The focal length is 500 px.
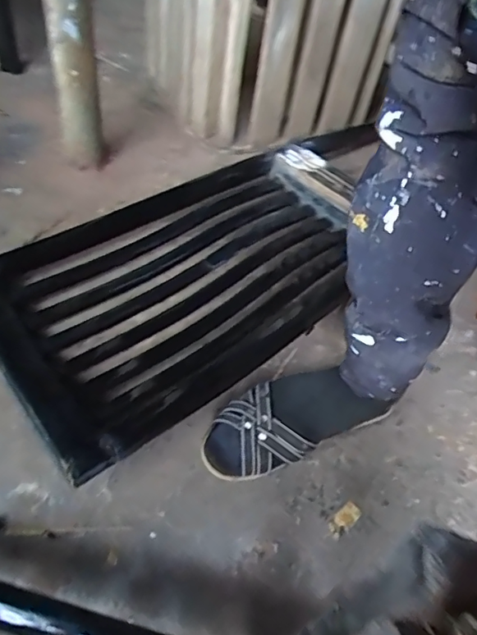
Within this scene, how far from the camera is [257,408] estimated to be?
622mm

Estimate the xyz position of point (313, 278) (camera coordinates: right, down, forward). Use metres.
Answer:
(0.114, -0.060, 0.784)

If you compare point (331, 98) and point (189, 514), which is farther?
point (331, 98)

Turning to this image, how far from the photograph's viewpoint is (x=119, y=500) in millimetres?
586

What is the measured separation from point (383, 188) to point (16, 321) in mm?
529

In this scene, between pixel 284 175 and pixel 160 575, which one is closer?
pixel 160 575

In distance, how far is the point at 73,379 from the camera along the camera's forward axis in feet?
2.18

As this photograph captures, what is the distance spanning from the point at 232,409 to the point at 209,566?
18.2 centimetres

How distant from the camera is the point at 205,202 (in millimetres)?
884

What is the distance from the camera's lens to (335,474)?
0.63 m

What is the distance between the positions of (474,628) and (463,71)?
1.131ft

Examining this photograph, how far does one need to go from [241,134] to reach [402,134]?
26.99 inches

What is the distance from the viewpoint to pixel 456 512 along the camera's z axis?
0.61 meters

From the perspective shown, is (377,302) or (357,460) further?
(357,460)

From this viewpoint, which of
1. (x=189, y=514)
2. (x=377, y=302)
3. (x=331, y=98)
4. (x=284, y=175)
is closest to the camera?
(x=377, y=302)

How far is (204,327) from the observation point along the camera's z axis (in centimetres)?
73.8

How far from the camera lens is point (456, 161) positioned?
16.14 inches

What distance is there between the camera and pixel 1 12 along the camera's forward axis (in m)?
1.08

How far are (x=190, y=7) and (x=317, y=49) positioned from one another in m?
0.25

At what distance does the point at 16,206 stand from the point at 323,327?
572 millimetres

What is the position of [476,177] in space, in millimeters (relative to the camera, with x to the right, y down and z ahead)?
(187, -110, 413)

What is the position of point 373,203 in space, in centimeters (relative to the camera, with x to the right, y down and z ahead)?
(12.6, -10.6, 48.2)

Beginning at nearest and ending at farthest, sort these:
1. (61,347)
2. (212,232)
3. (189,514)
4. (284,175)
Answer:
1. (189,514)
2. (61,347)
3. (212,232)
4. (284,175)
